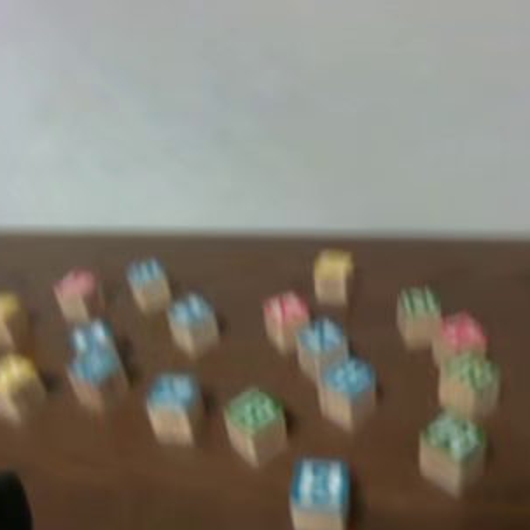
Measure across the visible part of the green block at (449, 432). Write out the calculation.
Physical span ≈ 3.2 cm
Edges: (433, 422), (477, 449)
Span in the image = √((477 - 433)² + (449 - 422)²) = 52 px
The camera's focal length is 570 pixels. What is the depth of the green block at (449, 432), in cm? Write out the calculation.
Distance = focal length × physical span / span in the image = 570 × 3.2 / 52 = 35.1 cm
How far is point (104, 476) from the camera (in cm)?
38.3
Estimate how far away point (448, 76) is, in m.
0.520
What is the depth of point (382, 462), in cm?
37.3
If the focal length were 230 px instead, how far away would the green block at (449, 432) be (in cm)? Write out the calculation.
Distance = focal length × physical span / span in the image = 230 × 3.2 / 52 = 14.2 cm
